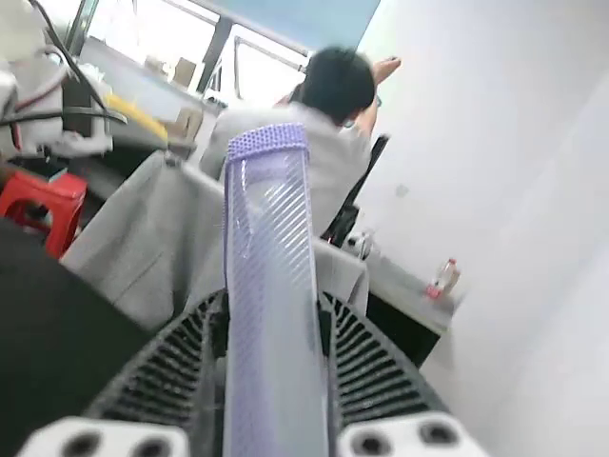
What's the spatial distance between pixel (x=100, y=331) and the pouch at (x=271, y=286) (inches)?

24.0

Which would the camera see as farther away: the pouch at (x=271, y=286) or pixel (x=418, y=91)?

pixel (x=418, y=91)

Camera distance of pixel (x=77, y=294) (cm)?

70.7

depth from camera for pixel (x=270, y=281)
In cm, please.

13.3

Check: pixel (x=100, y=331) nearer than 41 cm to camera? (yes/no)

No

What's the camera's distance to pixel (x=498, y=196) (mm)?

2010

